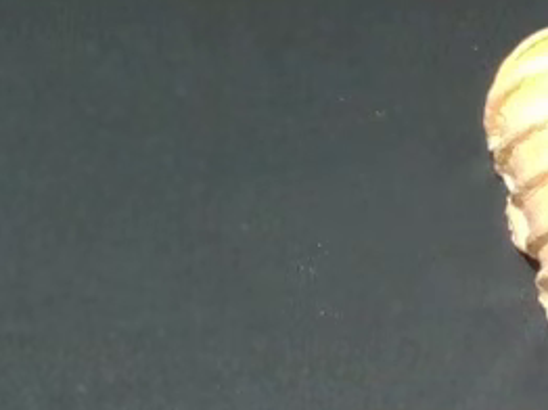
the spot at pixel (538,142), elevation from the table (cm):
3.0
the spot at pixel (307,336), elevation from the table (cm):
0.0
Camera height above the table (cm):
34.1
